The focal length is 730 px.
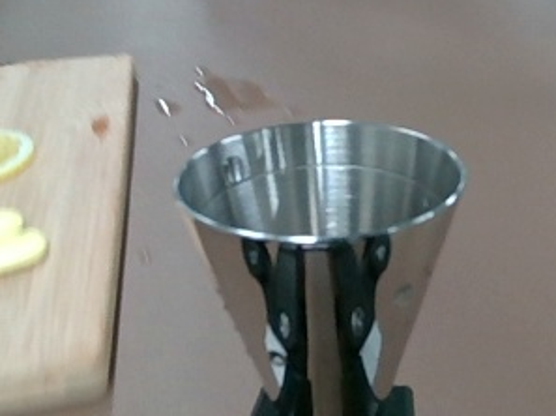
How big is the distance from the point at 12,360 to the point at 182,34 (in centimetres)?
41.3

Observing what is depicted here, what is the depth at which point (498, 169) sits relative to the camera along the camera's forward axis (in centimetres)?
46.3

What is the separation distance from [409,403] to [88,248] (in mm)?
261

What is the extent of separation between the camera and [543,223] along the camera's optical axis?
1.351 ft

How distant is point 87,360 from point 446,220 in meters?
0.241

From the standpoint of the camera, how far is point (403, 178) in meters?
0.133

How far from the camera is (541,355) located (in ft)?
1.082

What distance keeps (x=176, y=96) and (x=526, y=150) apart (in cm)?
26.6

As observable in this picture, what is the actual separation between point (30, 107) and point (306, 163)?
41.7cm

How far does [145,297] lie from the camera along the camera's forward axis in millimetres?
379

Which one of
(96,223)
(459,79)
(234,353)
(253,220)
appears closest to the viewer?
(253,220)

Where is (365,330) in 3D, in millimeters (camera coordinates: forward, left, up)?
(113, -14, -19)

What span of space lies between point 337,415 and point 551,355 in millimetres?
239

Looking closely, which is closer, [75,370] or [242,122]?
[75,370]

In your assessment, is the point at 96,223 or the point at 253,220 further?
the point at 96,223

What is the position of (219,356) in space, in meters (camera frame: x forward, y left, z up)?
(0.342, 0.025, -0.067)

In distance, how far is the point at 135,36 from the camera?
674 millimetres

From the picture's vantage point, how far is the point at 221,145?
13.6 cm

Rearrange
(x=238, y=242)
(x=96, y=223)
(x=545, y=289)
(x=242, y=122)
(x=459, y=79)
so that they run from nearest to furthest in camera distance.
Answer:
(x=238, y=242)
(x=545, y=289)
(x=96, y=223)
(x=242, y=122)
(x=459, y=79)

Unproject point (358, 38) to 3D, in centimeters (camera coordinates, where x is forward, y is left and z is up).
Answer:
(65.7, -7.4, 15.6)

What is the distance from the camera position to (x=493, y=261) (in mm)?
387

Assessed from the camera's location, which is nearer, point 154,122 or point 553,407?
point 553,407

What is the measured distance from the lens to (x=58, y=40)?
668 millimetres
